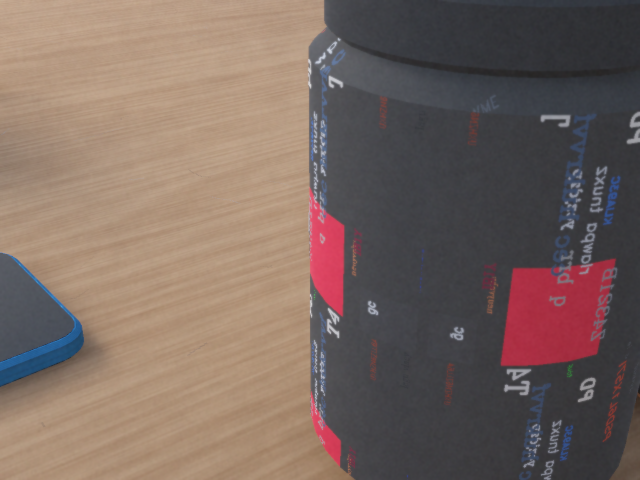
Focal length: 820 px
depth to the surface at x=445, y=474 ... 7.3 in
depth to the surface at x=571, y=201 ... 6.0 in
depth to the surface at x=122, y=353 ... 10.2 in
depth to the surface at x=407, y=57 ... 5.9 in
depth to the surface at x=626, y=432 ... 7.9 in
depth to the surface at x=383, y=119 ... 6.1 in
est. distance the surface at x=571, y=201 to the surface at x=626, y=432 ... 3.1 in
